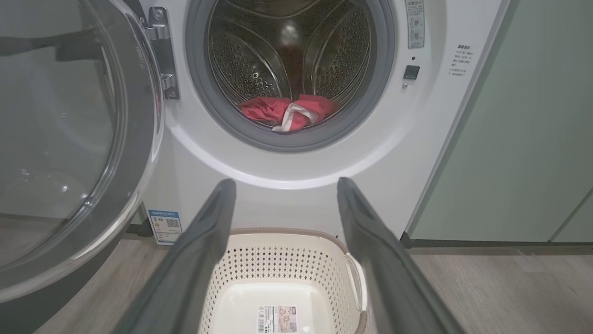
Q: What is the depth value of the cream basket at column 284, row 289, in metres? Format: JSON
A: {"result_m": 0.628}
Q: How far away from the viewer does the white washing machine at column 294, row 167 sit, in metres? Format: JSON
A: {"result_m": 0.562}
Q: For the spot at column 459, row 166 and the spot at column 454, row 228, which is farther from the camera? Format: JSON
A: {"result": "spot at column 454, row 228"}
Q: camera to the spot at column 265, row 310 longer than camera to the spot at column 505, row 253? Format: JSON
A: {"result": false}
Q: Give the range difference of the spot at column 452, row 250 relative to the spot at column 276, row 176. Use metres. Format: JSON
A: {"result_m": 0.218}
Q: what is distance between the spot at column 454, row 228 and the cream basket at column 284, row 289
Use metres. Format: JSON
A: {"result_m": 0.469}
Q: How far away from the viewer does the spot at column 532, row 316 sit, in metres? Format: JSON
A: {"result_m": 0.615}
